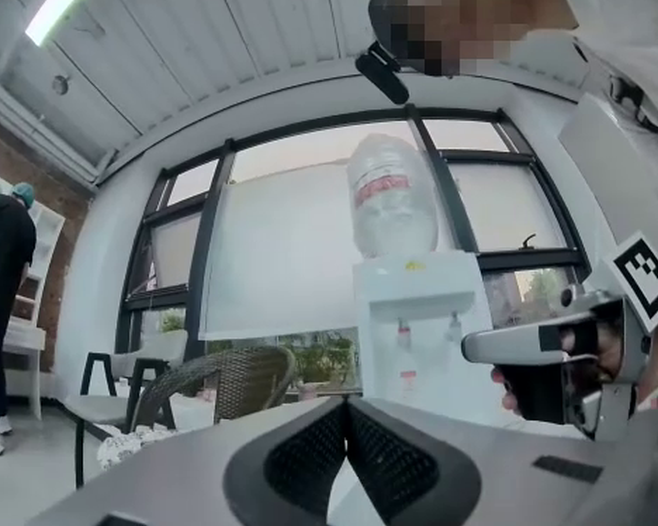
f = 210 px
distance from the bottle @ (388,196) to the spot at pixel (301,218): 90.1 centimetres
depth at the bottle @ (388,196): 57.3 centimetres
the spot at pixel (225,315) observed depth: 124.6 centimetres
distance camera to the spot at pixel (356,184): 66.6 centimetres
